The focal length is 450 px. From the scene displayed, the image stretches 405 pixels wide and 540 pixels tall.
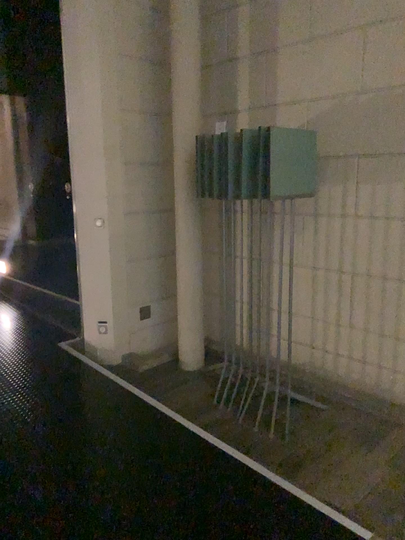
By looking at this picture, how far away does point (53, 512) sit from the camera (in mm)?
1972

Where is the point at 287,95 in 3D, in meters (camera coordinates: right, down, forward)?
(0.63, -1.25, 3.31)

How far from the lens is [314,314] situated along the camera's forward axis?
3432mm

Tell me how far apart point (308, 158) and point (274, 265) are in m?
1.06

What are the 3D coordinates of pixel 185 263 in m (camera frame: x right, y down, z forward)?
(-0.13, 0.00, 3.53)

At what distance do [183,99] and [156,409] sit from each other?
217 centimetres

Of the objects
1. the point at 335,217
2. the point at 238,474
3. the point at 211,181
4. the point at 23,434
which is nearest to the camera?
the point at 238,474

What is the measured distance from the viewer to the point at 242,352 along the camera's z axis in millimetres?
3678

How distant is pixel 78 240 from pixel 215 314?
132 cm

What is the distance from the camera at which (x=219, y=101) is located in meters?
3.80

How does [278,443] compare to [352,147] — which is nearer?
[278,443]

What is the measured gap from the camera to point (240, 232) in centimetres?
367

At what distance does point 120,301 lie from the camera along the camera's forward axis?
3760 mm

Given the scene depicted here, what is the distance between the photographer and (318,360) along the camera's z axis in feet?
11.4

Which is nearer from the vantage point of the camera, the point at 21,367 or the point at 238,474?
the point at 238,474

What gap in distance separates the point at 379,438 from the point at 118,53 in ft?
10.6

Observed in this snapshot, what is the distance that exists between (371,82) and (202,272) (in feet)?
6.28

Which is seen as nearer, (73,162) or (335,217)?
(335,217)

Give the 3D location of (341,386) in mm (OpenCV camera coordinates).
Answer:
(1028, 895, 3295)

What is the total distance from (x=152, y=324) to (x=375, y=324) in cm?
188

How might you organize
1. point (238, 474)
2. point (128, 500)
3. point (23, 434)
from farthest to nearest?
point (23, 434) > point (238, 474) > point (128, 500)

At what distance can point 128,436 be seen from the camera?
8.40ft

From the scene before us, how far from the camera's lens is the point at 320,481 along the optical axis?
2.28 meters
